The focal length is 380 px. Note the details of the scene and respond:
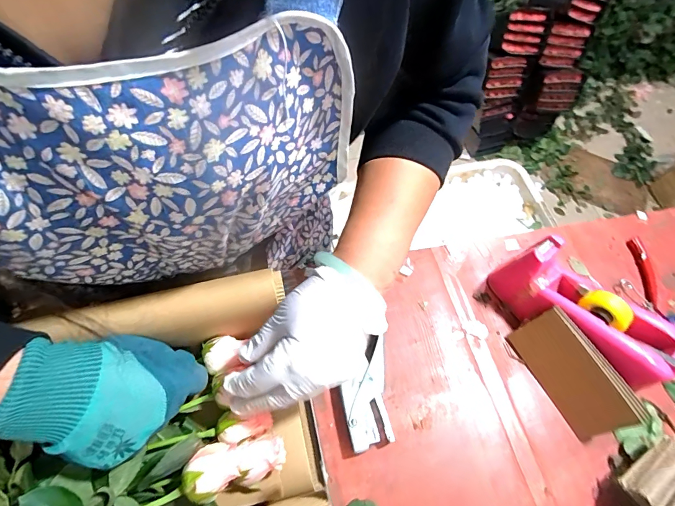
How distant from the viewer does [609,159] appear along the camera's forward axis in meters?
1.745

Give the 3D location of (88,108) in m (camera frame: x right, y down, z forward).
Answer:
(-0.110, -0.063, 0.167)

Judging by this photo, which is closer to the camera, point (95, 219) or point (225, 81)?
point (225, 81)

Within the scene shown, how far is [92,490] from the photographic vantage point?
0.976 feet

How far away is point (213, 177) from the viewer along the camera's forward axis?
0.214m

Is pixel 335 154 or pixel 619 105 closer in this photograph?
pixel 335 154

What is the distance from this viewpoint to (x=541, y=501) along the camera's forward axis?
1.361 ft

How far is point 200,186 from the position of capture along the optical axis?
215mm

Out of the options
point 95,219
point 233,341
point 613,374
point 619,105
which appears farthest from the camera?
point 619,105

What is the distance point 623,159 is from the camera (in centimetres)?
170.7

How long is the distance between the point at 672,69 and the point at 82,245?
267.4 centimetres

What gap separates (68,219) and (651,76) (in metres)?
2.650

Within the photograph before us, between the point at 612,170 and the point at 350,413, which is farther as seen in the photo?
the point at 612,170

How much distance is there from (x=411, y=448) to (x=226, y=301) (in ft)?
0.898

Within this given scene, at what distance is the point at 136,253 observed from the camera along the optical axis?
282 millimetres

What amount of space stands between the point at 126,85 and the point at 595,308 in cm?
49.1

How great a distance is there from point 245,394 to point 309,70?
9.13 inches

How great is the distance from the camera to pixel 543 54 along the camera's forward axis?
1372 mm

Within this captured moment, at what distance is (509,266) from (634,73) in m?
2.163

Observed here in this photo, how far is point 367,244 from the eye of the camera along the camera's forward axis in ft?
0.985

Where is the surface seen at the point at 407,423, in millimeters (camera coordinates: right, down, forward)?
(82, 200, 444)

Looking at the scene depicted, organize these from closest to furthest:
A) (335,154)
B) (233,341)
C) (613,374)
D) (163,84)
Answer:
1. (163,84)
2. (335,154)
3. (233,341)
4. (613,374)

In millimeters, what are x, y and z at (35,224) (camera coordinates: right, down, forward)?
(-169, -16, 211)
